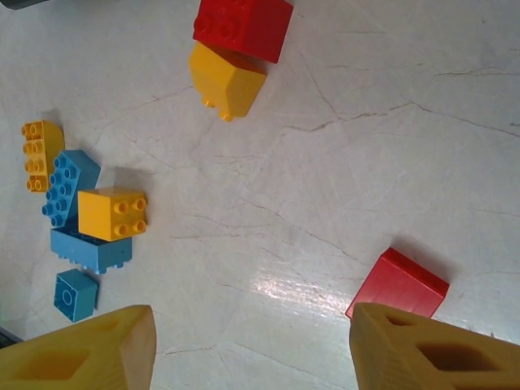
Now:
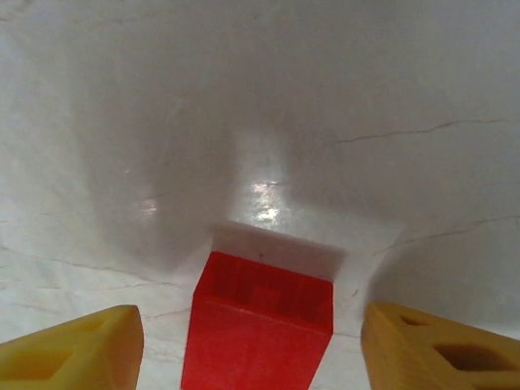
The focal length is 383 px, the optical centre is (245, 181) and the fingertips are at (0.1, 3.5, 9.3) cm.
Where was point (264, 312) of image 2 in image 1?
[413, 275]
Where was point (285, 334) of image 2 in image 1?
[419, 290]
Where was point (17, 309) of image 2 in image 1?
[261, 251]
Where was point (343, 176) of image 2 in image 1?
[471, 227]
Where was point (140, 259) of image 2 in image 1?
[348, 241]
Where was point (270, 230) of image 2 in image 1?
[425, 243]
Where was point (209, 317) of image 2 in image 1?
[382, 270]
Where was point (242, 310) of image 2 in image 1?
[402, 270]
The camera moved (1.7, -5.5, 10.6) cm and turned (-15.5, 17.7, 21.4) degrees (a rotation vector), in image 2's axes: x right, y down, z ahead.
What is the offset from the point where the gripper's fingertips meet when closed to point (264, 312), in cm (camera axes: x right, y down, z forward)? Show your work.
Match in image 1: (413, 275)
Lens distortion: small
Without the rotation = (413, 275) rotated by (15.5, -17.7, -21.4) degrees = (288, 127)
Disparity in y = 127 - 312 = -185 px
Pixels from centre = 127 - 181 = -54 px
Depth = (focal length × move down - pixels from centre × move ahead) / disparity = (383 × (-5.5) - (-54) × 10.6) / (-185) = (-2106.5 - (-572.4)) / (-185) = -1534.1 / (-185) = 8.3 cm
Right of the camera = (x - centre x) × depth / focal length = (264 - 245) × 8.3 / 383 = 0.4 cm
Down from the camera = (y - centre y) × depth / focal length = (312 - 181) × 8.3 / 383 = 2.8 cm
From the fingertips = (right, down, depth) - fingertips = (0.4, 2.8, 8.3) - (0.1, 3.5, 9.3) = (0.3, -0.7, -1.0) cm
If I closed now, would that point be between the fingertips? yes
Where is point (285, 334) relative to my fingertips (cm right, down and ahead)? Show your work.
Match in image 1: (419, 290)
Lens distortion: small
Without the rotation = (419, 290) rotated by (15.5, -17.7, -21.4) degrees = (296, 138)
Disparity in y = 138 - 334 = -196 px
Pixels from centre = 138 - 181 = -43 px
Depth = (focal length × move down - pixels from centre × move ahead) / disparity = (383 × (-5.5) - (-43) × 10.6) / (-196) = (-2106.5 - (-455.8)) / (-196) = -1650.7 / (-196) = 8.4 cm
Right of the camera = (x - centre x) × depth / focal length = (285 - 245) × 8.4 / 383 = 0.9 cm
Down from the camera = (y - centre y) × depth / focal length = (334 - 181) × 8.4 / 383 = 3.4 cm
From the fingertips = (right, down, depth) - fingertips = (0.9, 3.4, 8.4) - (0.1, 3.5, 9.3) = (0.8, -0.1, -0.9) cm
If I closed now, would that point be between the fingertips? yes
